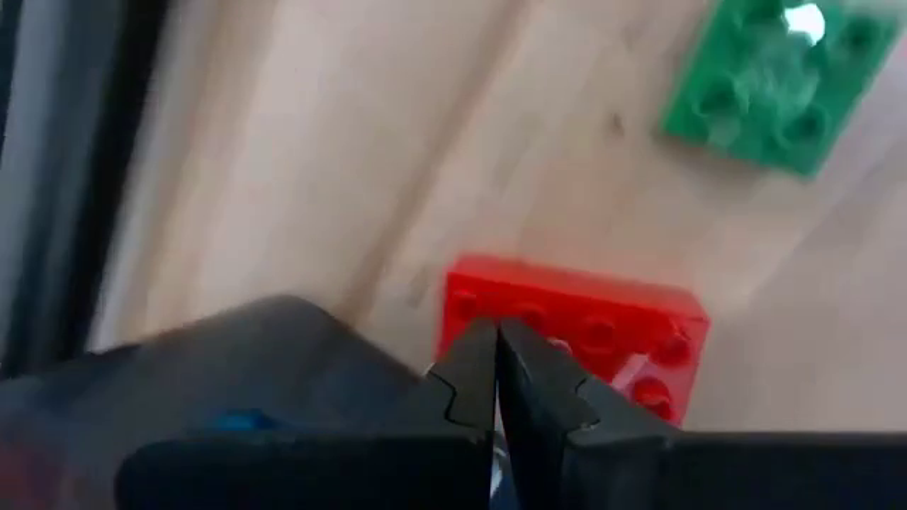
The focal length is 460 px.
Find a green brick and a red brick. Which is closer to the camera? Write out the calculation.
Green brick: pixel (773, 71), depth ≈ 8.7 cm
Red brick: pixel (569, 315), depth ≈ 10.8 cm
Compare the depths: 8.7 < 10.8
Closer to the camera: green brick
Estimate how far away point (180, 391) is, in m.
0.097
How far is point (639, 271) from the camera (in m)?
0.122
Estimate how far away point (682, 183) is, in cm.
11.4
